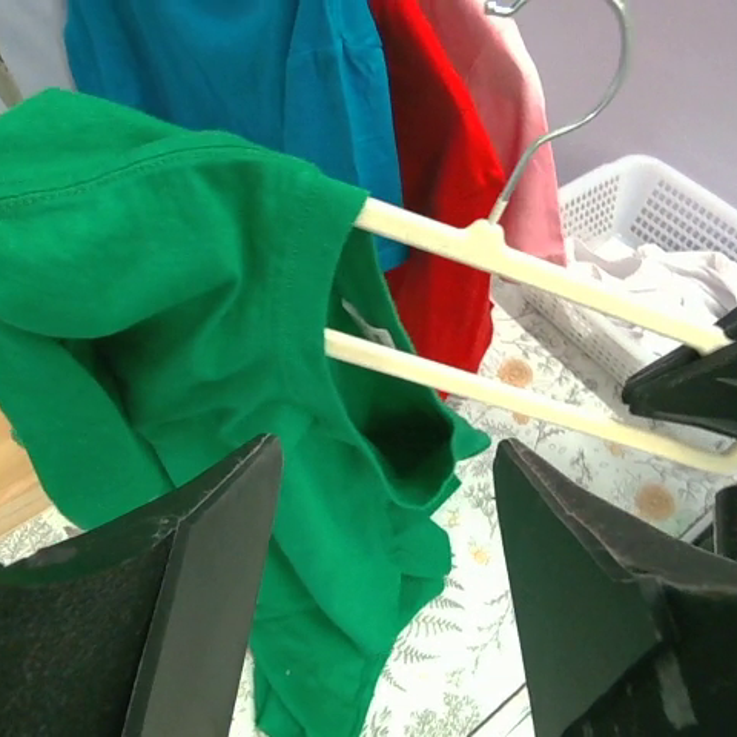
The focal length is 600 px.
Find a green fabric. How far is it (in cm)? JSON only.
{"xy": [148, 275], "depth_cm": 19.4}
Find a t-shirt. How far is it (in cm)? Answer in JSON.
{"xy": [287, 76], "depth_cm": 36.0}
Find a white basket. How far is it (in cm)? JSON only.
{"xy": [634, 198], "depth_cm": 78.0}
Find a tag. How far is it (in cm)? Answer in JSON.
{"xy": [380, 337], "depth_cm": 26.2}
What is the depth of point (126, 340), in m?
0.23
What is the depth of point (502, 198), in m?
0.40
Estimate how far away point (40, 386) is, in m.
0.22
